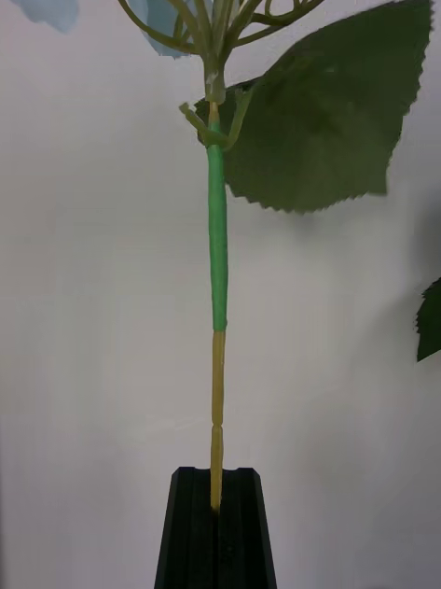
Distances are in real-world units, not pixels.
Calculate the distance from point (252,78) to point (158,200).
9.7 cm
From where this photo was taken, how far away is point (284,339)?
22.0 cm
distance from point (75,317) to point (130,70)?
16.8 cm
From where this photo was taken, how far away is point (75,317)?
23.3 cm
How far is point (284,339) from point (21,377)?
16.9 cm
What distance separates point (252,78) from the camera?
23.0 cm
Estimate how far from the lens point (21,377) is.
23.3 cm
